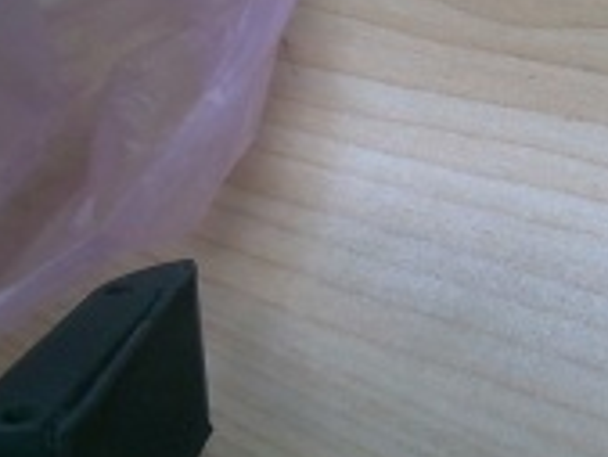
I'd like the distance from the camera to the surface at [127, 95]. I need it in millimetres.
138
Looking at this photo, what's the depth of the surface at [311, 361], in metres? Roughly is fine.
0.11
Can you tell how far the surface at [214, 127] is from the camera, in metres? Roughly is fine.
0.14
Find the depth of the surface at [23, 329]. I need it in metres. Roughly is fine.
0.11
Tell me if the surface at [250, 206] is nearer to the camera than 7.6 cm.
no
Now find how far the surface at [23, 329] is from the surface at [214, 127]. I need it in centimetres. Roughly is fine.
5
